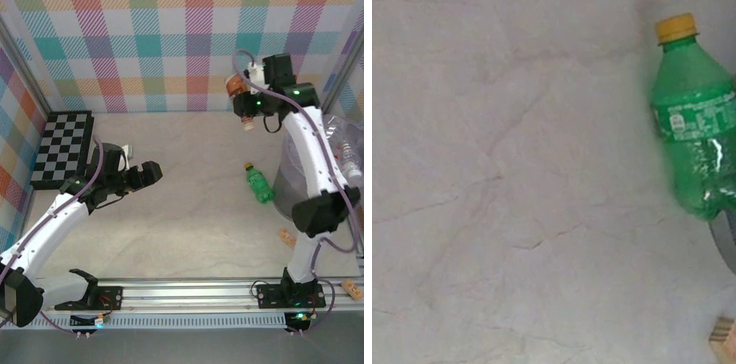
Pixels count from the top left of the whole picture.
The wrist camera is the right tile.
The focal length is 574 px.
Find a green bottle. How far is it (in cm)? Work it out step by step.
Location: (695, 136)
Endpoints: (671, 17), (723, 208)
Size in pixels = sqrt((723 - 671)**2 + (208 - 17)**2) = 198 px
Physical size ~ 15.4 cm
Depth = focal length * physical size / size in pixels = 574 * 15.4 / 198 = 44.6 cm
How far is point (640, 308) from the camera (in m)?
0.436
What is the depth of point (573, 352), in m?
0.387
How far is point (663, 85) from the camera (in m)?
0.444
